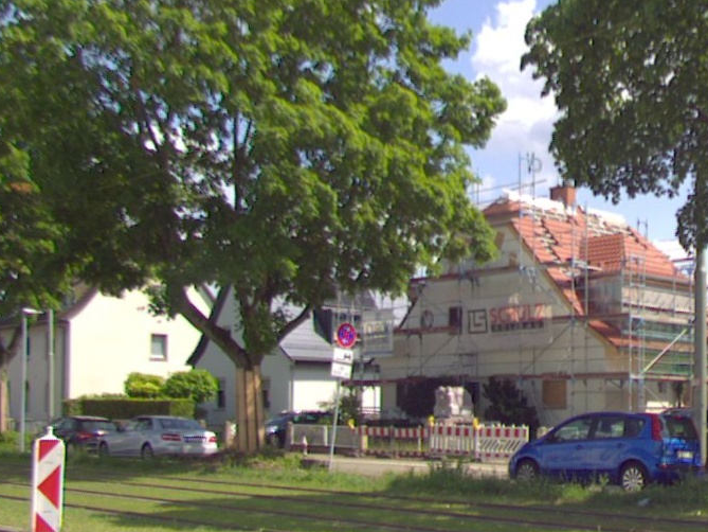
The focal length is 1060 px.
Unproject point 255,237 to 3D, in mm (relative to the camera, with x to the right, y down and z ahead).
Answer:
(-2118, -583, 25192)

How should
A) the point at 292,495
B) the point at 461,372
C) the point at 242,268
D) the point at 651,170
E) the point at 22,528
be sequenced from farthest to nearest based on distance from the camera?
the point at 461,372
the point at 242,268
the point at 292,495
the point at 651,170
the point at 22,528

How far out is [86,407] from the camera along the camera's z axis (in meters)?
54.4

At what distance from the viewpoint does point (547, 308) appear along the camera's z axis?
37.2 meters

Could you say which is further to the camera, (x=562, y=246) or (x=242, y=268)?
(x=562, y=246)

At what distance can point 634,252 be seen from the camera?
1585 inches

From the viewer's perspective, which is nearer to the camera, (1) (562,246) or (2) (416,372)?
(1) (562,246)

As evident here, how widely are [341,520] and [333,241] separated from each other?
578 inches

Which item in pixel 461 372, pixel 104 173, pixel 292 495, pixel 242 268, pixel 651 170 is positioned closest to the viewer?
pixel 651 170

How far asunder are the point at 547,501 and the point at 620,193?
225 inches

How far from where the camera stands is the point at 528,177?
130 feet

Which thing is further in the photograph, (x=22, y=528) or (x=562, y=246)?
(x=562, y=246)

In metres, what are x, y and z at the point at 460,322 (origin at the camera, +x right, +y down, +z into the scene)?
(4.52, 2.29, 44.68)

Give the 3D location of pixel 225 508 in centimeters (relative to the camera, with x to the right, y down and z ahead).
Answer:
(-202, 381, 1760)

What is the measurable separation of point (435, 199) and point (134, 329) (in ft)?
146

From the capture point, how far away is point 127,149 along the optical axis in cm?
2725

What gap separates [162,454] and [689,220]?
18.4 meters

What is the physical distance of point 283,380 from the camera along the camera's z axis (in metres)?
51.8

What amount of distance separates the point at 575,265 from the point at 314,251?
10330mm

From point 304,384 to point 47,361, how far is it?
13.5 m

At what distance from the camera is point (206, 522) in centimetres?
1517

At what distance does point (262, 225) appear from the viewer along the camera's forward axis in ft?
83.9

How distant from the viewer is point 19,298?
39920mm
